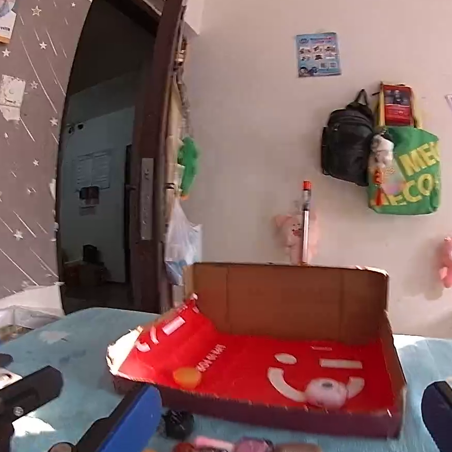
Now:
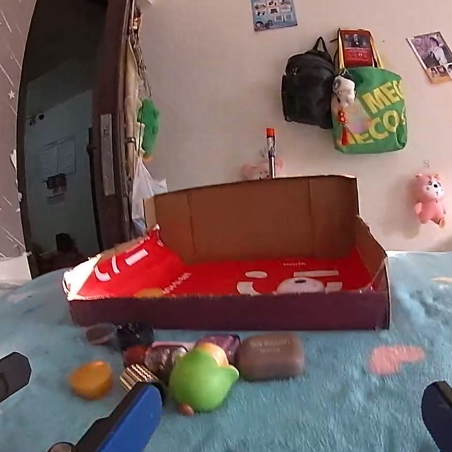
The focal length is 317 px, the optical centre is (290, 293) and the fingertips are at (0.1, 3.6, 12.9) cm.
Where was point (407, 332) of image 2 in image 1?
[413, 445]
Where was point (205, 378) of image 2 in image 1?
out of view
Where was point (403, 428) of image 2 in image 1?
out of view
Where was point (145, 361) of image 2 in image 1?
out of view
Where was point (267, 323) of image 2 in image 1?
[295, 427]
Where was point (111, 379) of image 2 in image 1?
out of view
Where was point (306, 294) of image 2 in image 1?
[331, 409]
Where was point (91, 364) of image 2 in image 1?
out of view
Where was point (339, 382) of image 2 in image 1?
out of view
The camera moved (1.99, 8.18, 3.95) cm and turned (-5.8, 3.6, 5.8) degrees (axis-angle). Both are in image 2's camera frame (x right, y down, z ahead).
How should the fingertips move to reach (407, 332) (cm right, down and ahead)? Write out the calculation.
Match in image 1: (413, 445)
Lens distortion: too large to triangulate
Depth by eye: about 27.5 cm
Right of the camera: about 10.7 cm
Down from the camera: about 3.5 cm
From the fingertips = (right, down, depth) - fingertips = (10.7, 3.5, 27.5) - (0.1, 3.6, 12.9) = (10.6, -0.1, 14.6) cm
Would closing now pinch that exact spot? no
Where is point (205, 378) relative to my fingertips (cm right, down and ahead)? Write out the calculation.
Match in image 1: out of view, so can't triangulate
Depth by eye: about 18.8 cm
Right of the camera: about -5.3 cm
Down from the camera: about 5.3 cm
From the fingertips = (right, down, depth) - fingertips = (-5.3, 5.3, 18.8) - (0.1, 3.6, 12.9) = (-5.4, 1.7, 5.9) cm
Would closing now pinch that exact spot? no
